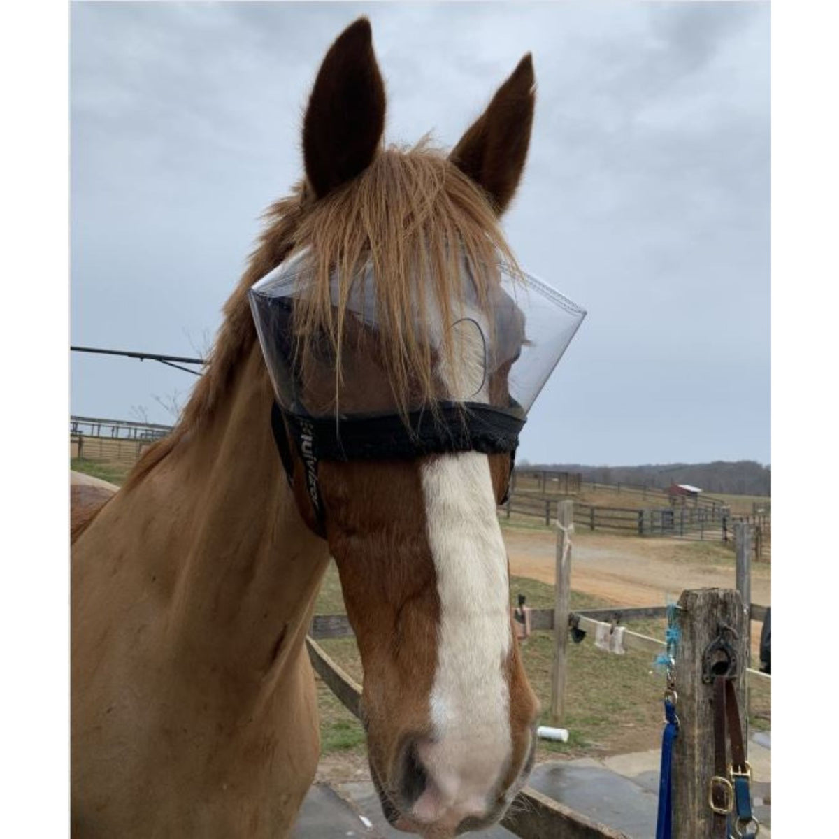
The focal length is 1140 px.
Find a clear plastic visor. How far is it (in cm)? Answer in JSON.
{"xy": [477, 331], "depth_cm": 109.6}
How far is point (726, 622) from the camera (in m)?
1.380
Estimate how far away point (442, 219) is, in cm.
113.9
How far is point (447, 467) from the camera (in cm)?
103.0
